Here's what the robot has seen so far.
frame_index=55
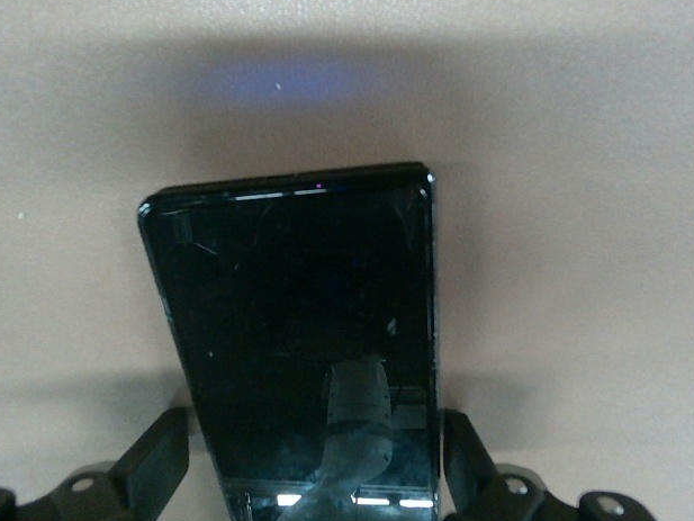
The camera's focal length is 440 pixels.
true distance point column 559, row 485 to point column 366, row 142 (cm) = 14.2
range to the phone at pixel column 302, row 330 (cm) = 11.7
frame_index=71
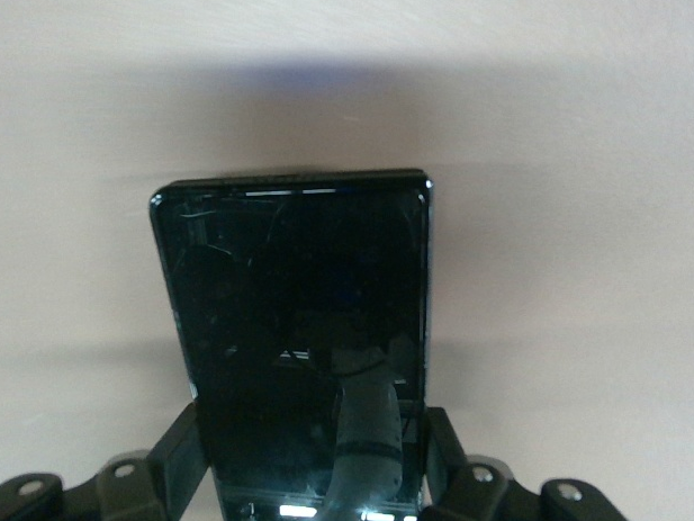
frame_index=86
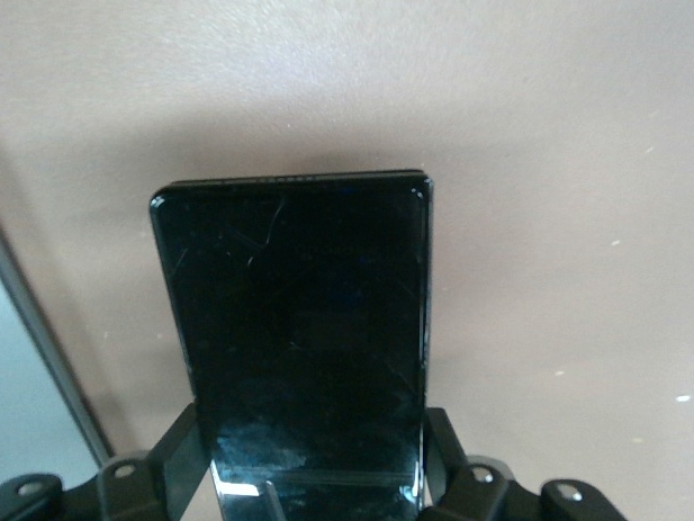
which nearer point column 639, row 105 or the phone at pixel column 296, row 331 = phone at pixel column 296, row 331
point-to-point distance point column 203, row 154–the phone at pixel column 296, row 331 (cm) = 6.8
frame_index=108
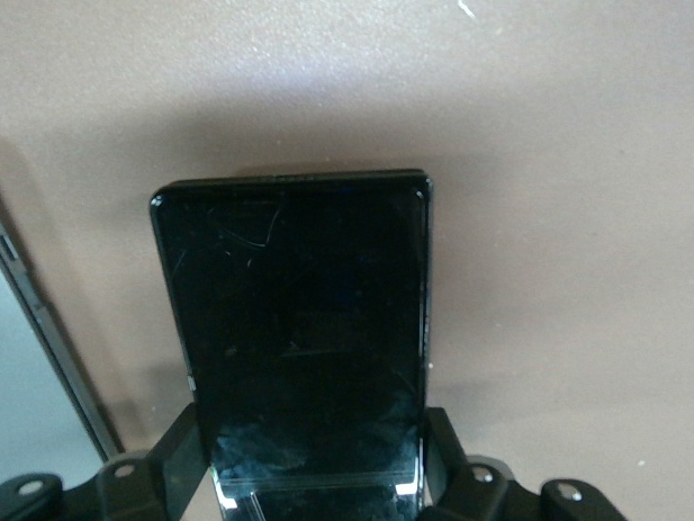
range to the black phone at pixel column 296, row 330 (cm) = 12.2
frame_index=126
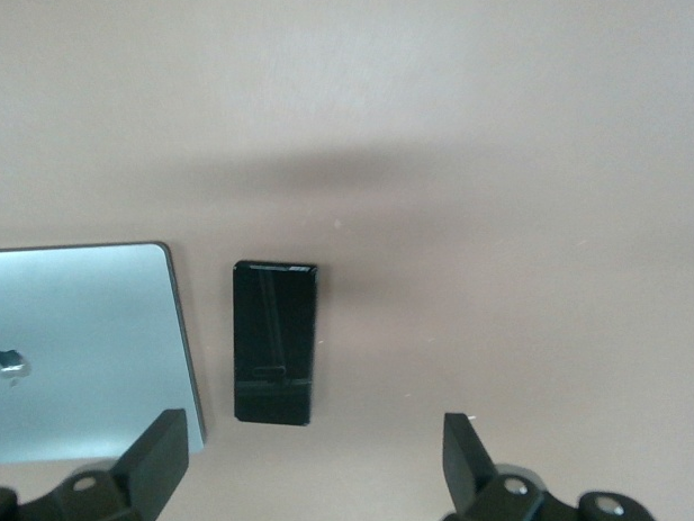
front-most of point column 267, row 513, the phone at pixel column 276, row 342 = phone at pixel column 276, row 342
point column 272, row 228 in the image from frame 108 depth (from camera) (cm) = 11.1
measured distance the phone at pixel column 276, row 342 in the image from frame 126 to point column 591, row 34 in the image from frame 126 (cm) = 34.9
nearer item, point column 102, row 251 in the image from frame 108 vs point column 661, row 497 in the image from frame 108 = point column 102, row 251 in the image from frame 108
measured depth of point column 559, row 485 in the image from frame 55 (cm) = 15.7
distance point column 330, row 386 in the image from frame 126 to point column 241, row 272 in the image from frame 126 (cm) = 13.9
